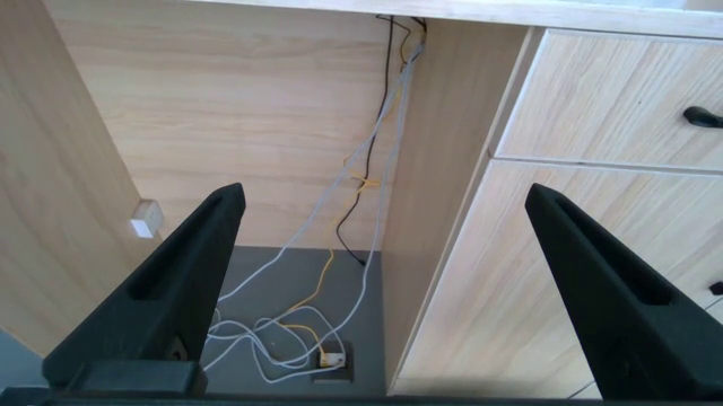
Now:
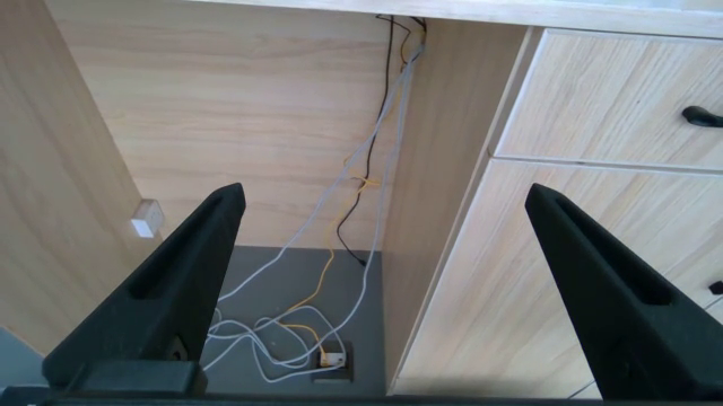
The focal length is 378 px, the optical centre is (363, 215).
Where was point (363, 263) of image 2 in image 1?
[362, 263]
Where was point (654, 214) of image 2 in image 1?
[655, 215]
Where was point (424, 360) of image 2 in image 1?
[424, 360]
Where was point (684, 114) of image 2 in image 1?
[685, 115]
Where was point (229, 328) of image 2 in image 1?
[229, 329]
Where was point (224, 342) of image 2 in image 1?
[223, 342]
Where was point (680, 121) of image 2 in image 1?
[681, 121]
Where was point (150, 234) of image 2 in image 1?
[150, 234]
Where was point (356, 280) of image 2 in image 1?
[356, 280]
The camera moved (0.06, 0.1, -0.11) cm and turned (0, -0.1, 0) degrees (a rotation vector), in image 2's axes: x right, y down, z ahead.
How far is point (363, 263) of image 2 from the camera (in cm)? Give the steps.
Same point in image 1: (362, 263)
Lens distortion: small
Corrected for the turn = (362, 263) rotated by (0, 0.1, 0) degrees = (363, 263)
Disparity in x = 363 - 363 = 0 px, too small to triangulate
Depth by eye ≈ 127.3 cm
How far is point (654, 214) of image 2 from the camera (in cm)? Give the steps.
Same point in image 1: (655, 215)
Lens distortion: small
Corrected for the turn = (655, 215) rotated by (0, 0.1, 0) degrees = (656, 215)
Disparity in x = 656 - 654 = 2 px, too small to triangulate
Depth by eye ≈ 39.9 cm
